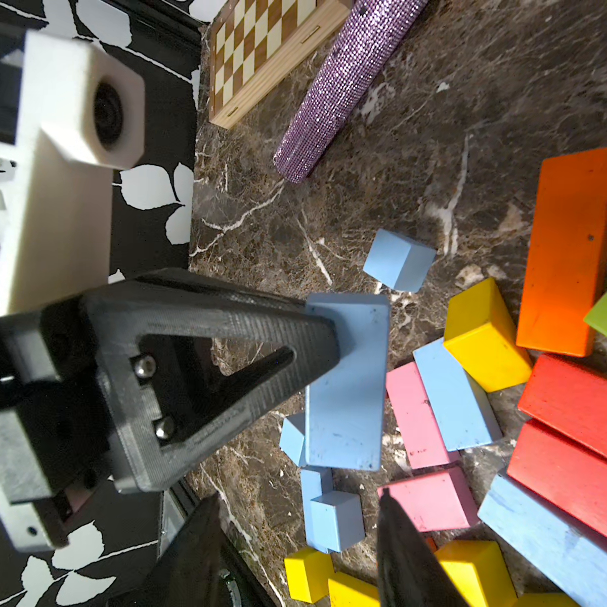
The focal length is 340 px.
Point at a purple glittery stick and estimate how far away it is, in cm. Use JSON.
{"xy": [378, 22], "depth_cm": 23.2}
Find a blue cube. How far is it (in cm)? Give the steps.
Position in the image: (398, 260)
Opposite edges: (370, 249), (426, 275)
Span in pixels = √((426 − 370)² + (275 − 249)²) = 62 px
Actual span ≈ 4.1 cm
Depth = focal length × actual span / span in pixels = 340 × 4.1 / 62 = 22.5 cm
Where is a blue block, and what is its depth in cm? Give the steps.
Position in the image: (345, 397)
Opposite edges: (341, 468), (348, 294)
Span in pixels = √((348 − 341)² + (468 − 294)²) = 174 px
Actual span ≈ 5.5 cm
Depth = focal length × actual span / span in pixels = 340 × 5.5 / 174 = 10.7 cm
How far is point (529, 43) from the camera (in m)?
0.19
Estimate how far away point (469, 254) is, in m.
0.21
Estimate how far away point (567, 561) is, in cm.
15.8
